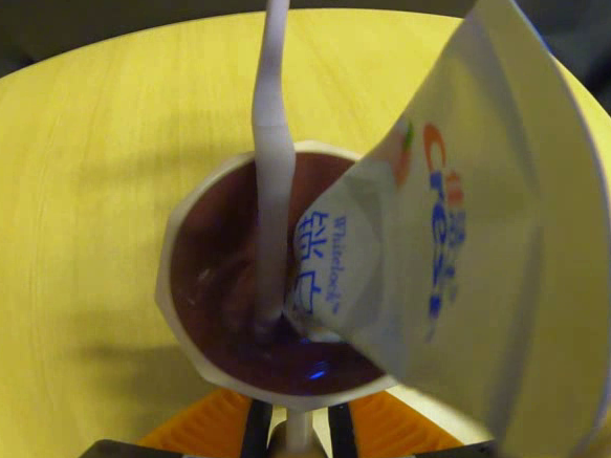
I need to know: is pixel 436,45 nearer the camera than pixel 132,218 is?
A: No B: Yes
A
I need to know: is pixel 68,233 nearer the camera than pixel 130,148 is?
A: Yes B: No
A
I need to know: is pixel 136,216 nearer the camera than pixel 202,92 is?
A: No B: Yes
B
Looking at this photo, what's the depth of pixel 340,378?
A: 8 cm B: 5 cm
A
